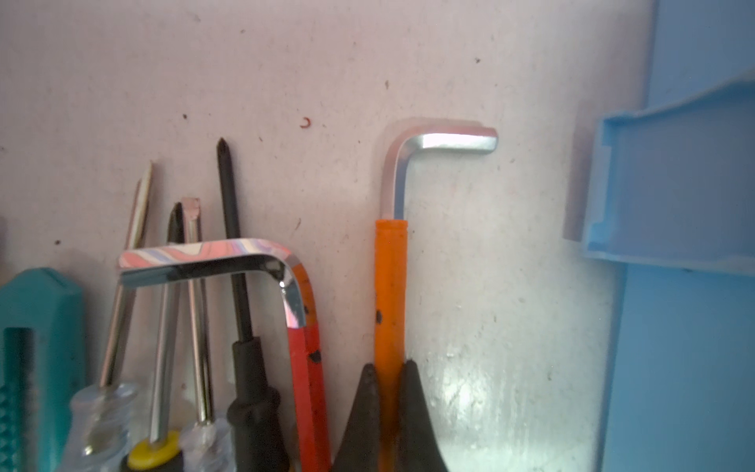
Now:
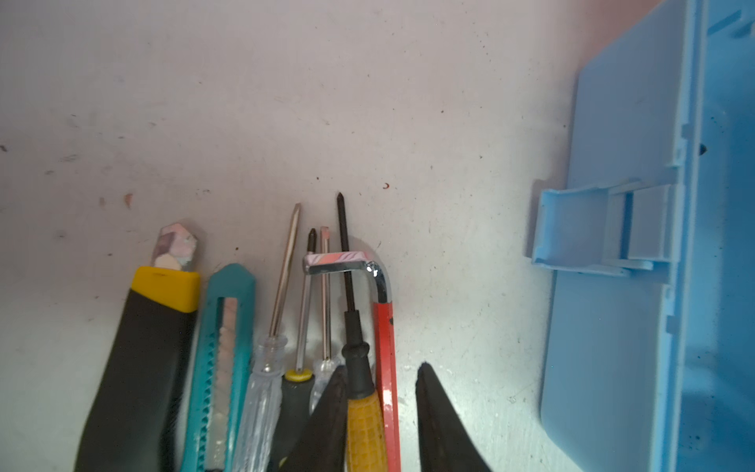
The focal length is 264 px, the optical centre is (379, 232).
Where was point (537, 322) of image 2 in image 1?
[583, 345]
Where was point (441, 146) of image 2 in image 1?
[404, 45]
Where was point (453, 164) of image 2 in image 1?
[427, 76]
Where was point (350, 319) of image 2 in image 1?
[241, 356]
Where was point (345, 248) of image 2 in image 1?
[232, 233]
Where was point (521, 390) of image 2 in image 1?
[553, 458]
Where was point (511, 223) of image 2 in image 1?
[534, 175]
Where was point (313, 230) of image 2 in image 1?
[178, 206]
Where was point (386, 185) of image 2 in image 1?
[306, 122]
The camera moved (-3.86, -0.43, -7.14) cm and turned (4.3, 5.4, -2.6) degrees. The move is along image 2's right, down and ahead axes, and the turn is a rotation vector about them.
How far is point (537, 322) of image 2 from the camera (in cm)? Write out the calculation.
Same point in image 1: (583, 345)
Lens distortion: small
Corrected for the turn = (583, 345) rotated by (-4.3, -5.4, 2.6) degrees = (547, 369)
Parallax in y = 369 − 322 = 47 px
Pixels from centre = 369 − 232 = 137 px
Depth = (focal length × move down − pixels from centre × move ahead) / parallax = (264 × (-0.43) − 137 × (-7.14)) / 47 = (-113.52 − (-978.18)) / 47 = 864.66 / 47 = 18.4 cm
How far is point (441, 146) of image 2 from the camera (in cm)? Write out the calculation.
Same point in image 1: (404, 45)
Lens distortion: small, but non-square pixels can throw off triangulation
Depth ≈ 17.5 cm
